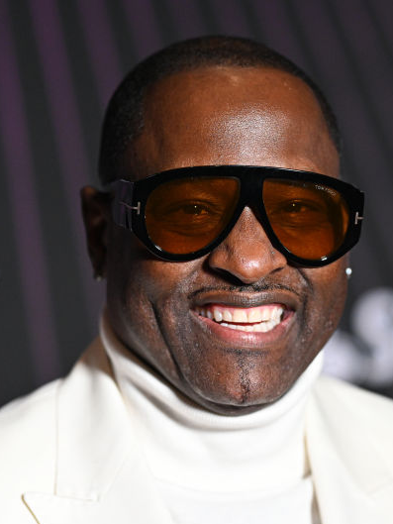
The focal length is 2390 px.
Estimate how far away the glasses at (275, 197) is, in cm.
156.3
